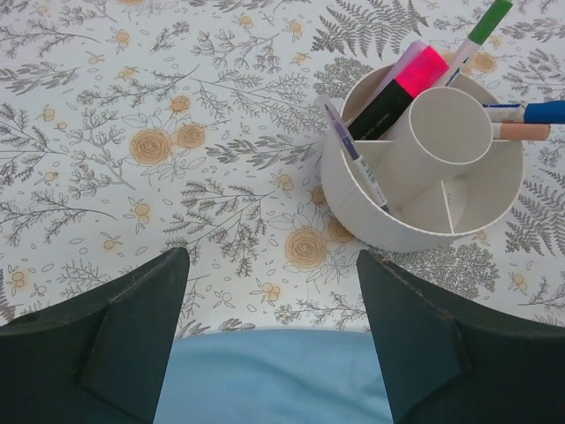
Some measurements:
Question: depth check: pixel (23, 268) vs pixel (76, 115), which is farther
Answer: Pixel (76, 115) is farther.

Question: Give me the direct distance from pixel (80, 207) to pixel (78, 269).
Answer: About 6cm.

Question: What's the distance from my viewpoint to pixel (78, 269)?
Answer: Around 30cm.

Question: Range to pixel (327, 16)?
Answer: Roughly 41cm from the viewpoint.

Question: Looking at this photo, what's the depth of pixel (405, 18)?
Answer: Roughly 42cm.

Question: Depth to pixel (80, 207), please.
Answer: Its depth is about 32cm.

Question: distance camera pixel (220, 117)
Answer: It's about 36cm away.

